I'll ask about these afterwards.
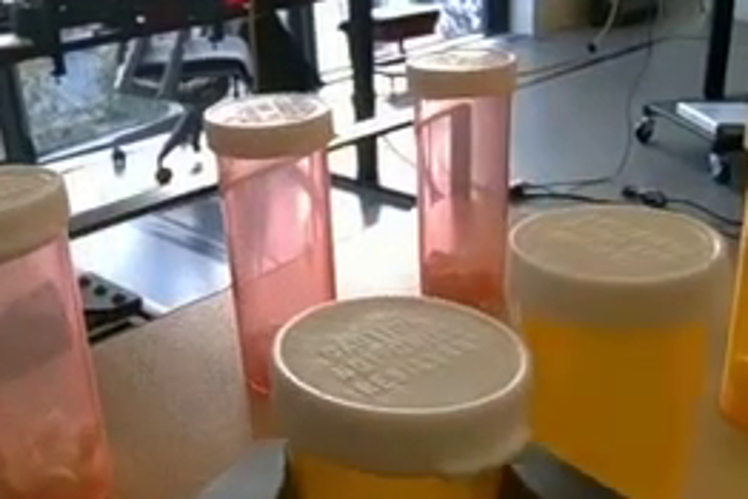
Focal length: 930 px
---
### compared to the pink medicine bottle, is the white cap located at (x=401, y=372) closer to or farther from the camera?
Closer.

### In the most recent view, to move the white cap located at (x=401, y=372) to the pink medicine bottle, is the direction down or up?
Up.

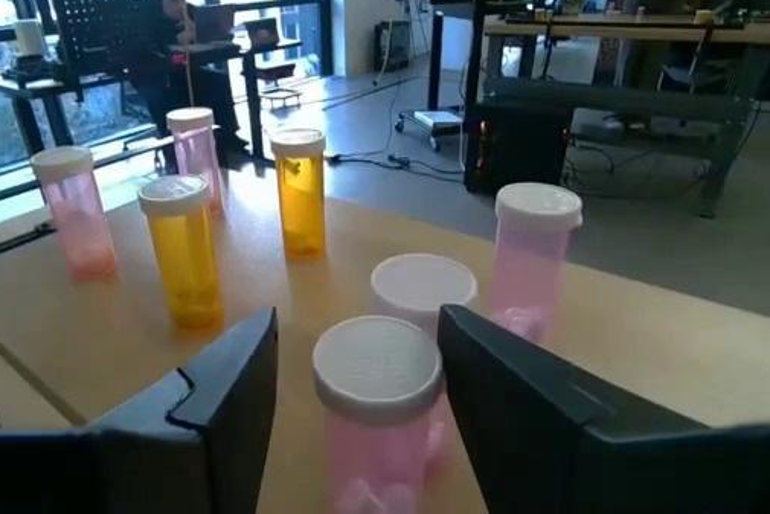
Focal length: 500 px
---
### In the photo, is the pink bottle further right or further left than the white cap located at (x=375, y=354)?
Left.

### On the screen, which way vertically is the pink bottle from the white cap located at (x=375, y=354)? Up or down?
Up.

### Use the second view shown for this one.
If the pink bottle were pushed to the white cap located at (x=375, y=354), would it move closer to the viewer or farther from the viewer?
Closer.

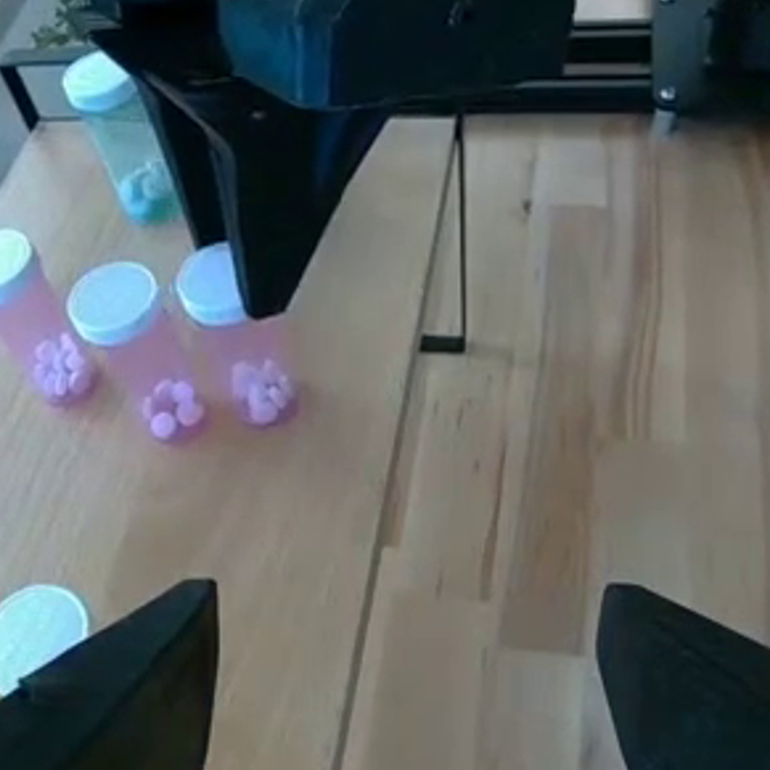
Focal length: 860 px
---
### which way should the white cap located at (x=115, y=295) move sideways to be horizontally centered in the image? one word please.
Right.

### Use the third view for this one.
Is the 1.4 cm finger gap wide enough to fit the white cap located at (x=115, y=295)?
No.

